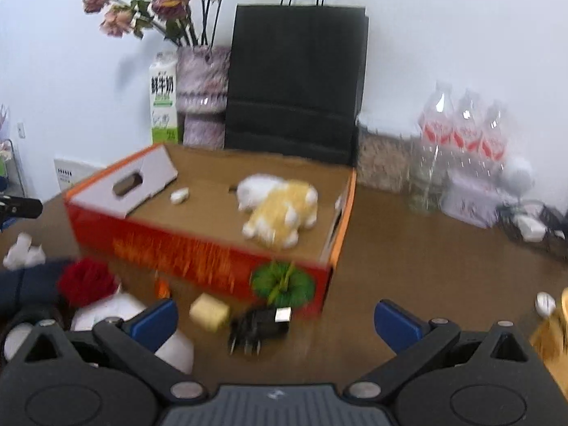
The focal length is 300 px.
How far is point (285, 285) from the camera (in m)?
0.26
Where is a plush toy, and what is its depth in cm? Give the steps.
Position in the image: (288, 208)
Edge pixels: (264, 200), (299, 227)
Size in pixels = √((299 − 264)² + (227 − 200)²) = 44 px
True size ≈ 5.4 cm
Distance = focal length × true size ÷ size in pixels = 300 × 5.4 ÷ 44 = 36.8 cm
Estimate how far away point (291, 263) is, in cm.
24.4
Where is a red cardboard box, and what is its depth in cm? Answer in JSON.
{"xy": [198, 238], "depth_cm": 26.0}
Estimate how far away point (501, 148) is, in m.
0.45
